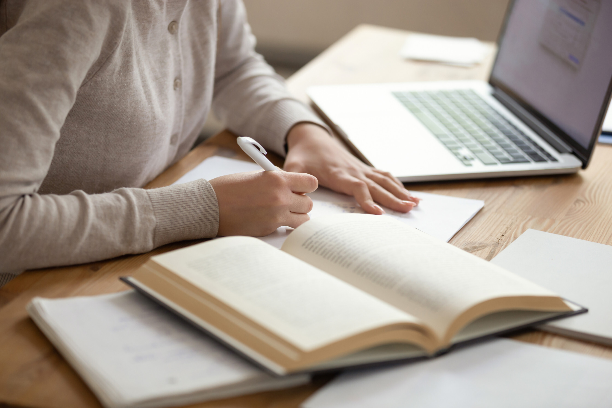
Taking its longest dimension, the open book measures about 33 centimeters.
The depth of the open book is 57 centimeters.
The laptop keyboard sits 94 centimeters from the camera.
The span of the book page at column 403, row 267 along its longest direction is 20 centimeters.
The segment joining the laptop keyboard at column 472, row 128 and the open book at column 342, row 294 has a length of 43 centimeters.
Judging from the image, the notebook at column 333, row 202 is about 28 centimeters long.
